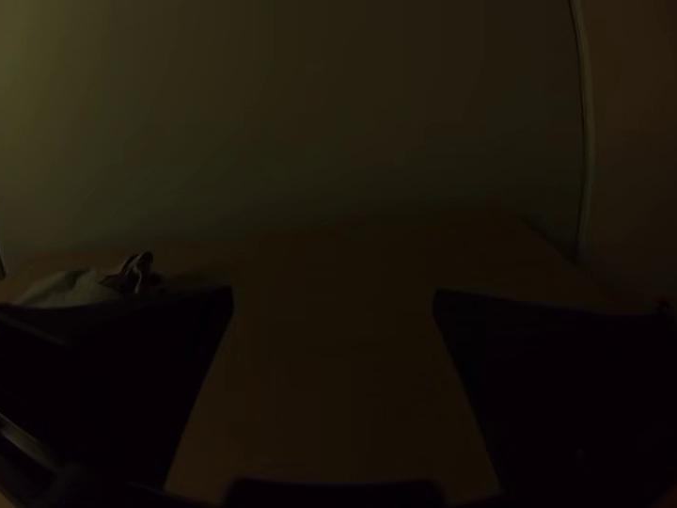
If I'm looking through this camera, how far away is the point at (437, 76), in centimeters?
49.0 cm, roughly.

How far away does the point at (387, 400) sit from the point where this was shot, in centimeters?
22.4 cm, roughly.

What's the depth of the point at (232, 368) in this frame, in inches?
Looks like 10.7 in.

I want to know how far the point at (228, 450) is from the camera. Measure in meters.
I'd estimate 0.192 m.

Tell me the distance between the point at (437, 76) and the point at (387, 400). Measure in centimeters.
~51.6 cm

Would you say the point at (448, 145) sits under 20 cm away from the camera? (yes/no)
No.

